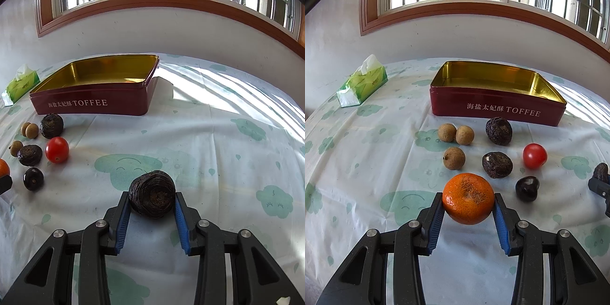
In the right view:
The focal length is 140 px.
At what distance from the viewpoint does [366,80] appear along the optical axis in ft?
0.921

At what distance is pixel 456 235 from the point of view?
115mm

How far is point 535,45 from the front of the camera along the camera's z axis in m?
0.463

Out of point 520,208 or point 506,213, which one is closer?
point 506,213

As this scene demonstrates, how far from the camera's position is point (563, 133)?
0.685 ft

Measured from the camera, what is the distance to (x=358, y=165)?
16.8cm

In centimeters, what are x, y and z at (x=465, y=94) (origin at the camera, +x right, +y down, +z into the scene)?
(1.1, -8.5, 19.9)

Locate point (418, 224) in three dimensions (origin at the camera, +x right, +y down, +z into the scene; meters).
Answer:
(-0.023, 0.041, 0.075)

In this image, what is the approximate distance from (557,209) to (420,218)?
0.470ft

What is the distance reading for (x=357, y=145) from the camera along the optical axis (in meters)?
0.193

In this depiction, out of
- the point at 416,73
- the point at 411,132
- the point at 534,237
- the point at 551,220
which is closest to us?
the point at 534,237

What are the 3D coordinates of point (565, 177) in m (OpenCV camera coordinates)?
(0.144, 0.032, 0.151)

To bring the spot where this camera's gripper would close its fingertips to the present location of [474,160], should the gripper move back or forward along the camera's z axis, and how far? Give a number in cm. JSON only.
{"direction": "forward", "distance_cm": 4.3}

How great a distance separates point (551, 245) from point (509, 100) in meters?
0.195

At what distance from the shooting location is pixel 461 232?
11.7 centimetres

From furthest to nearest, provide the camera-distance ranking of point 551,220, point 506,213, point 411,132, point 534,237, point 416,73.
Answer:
point 416,73 → point 411,132 → point 551,220 → point 506,213 → point 534,237

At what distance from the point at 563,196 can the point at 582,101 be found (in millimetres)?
405

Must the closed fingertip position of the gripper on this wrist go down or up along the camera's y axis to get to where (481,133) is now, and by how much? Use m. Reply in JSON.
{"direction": "up", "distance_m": 0.067}

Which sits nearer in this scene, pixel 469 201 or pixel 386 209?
pixel 469 201

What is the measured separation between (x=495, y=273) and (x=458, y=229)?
0.055 meters

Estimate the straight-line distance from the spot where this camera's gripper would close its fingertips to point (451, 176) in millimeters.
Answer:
36

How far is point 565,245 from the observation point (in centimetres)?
4.7

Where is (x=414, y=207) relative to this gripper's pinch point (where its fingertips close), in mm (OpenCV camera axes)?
(-54, 14, 6)

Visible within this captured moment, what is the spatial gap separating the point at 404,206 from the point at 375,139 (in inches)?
4.87

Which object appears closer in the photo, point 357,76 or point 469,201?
point 469,201

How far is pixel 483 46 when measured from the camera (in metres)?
0.533

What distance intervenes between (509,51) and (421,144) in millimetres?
639
